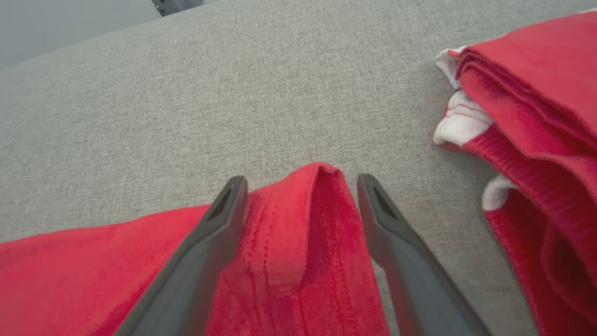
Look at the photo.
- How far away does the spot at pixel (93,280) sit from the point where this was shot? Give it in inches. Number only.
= 4.8
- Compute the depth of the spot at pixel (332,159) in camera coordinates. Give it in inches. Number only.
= 5.5
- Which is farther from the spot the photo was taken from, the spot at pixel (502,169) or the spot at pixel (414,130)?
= spot at pixel (414,130)
